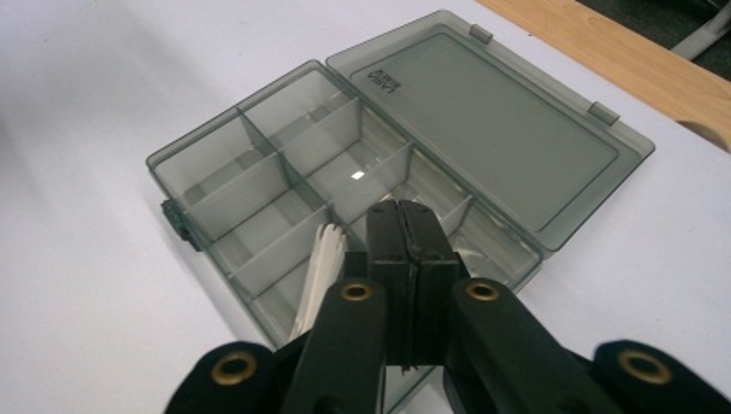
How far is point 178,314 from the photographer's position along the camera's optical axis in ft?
0.726

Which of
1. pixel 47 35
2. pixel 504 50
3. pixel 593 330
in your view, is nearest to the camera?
pixel 593 330

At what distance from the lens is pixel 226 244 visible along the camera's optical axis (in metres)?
0.240

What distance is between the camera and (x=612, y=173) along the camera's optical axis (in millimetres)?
257

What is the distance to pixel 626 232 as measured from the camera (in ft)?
0.778

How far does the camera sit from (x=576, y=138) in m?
0.271

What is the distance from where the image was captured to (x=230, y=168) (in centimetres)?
26.7

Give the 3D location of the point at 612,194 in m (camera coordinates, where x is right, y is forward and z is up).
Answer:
(0.166, 0.250, 0.009)

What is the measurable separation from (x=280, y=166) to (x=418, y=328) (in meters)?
0.174

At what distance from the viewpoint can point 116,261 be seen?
23.8cm

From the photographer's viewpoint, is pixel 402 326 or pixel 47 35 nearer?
pixel 402 326

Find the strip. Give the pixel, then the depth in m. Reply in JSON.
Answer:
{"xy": [319, 273], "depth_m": 0.202}

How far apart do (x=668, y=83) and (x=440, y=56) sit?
198 mm

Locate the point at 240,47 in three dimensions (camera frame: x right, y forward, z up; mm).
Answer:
(-110, 330, 141)

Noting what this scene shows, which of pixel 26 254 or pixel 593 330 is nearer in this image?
pixel 593 330

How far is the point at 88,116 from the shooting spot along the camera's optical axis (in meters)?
0.296

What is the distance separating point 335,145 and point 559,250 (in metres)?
0.160

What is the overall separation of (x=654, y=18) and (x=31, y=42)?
5.650 ft
